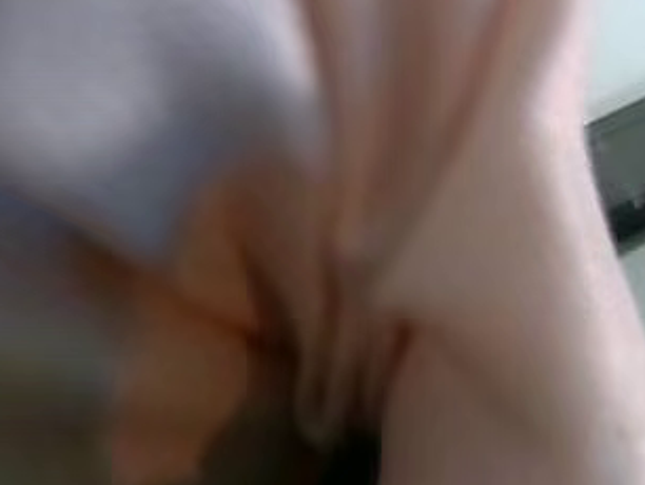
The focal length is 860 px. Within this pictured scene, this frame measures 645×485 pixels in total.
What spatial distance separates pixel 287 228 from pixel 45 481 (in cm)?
3.2

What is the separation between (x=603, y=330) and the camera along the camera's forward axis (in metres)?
0.059

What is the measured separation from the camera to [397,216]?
0.067m

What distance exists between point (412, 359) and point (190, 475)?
0.088 ft

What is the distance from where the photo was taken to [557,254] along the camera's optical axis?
2.35 inches

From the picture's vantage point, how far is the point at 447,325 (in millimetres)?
63

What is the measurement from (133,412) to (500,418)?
37 mm

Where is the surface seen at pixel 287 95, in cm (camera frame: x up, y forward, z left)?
(1.2, 7.0, 0.3)

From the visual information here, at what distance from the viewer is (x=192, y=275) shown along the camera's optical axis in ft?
0.259

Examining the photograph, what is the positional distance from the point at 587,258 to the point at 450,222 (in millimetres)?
10

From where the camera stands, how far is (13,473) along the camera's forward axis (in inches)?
3.09

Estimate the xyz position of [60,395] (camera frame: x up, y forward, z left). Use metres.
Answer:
(-0.014, 0.079, 0.024)

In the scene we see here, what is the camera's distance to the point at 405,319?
0.067 metres

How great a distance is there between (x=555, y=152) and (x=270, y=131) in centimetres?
2.3

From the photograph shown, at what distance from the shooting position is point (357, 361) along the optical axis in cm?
7.4

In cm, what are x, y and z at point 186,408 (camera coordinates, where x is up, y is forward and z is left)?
(-1.6, 8.1, 1.3)

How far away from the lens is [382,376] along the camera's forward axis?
0.071 m
